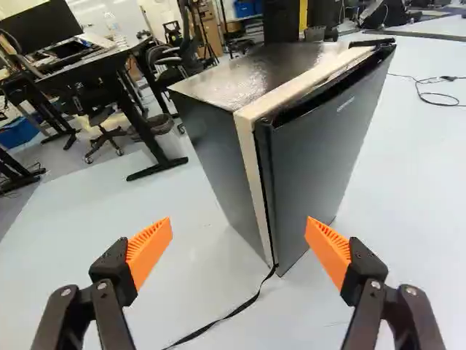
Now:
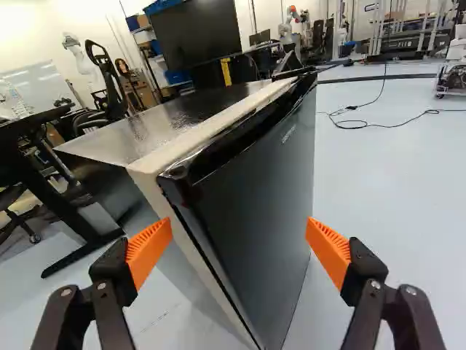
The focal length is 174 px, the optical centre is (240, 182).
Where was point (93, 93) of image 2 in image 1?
[164, 24]
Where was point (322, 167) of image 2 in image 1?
[381, 142]
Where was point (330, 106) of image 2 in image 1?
[421, 72]
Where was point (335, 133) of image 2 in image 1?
[415, 104]
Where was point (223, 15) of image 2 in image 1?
out of view
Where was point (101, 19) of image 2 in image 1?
out of view
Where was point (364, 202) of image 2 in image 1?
[412, 187]
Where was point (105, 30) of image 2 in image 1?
out of view
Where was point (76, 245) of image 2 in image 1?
[150, 163]
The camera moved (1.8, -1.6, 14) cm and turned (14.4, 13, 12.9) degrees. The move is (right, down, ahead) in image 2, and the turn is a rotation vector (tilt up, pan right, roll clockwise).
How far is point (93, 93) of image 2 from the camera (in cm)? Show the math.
Same point in image 1: (164, 24)
Lens distortion: small
Without the rotation = (164, 24) rotated by (-14.4, -13, -12.9) degrees = (100, 97)
Disparity in x = 100 − 93 = 7 px, too small to triangulate
Depth ≈ 256.8 cm
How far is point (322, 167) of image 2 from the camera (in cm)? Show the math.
Same point in image 1: (381, 142)
Lens distortion: small
Without the rotation = (381, 142) rotated by (-14.4, -13, -12.9) degrees = (316, 167)
Disparity in x = 316 − 322 = -6 px, too small to triangulate
Depth ≈ 145.1 cm
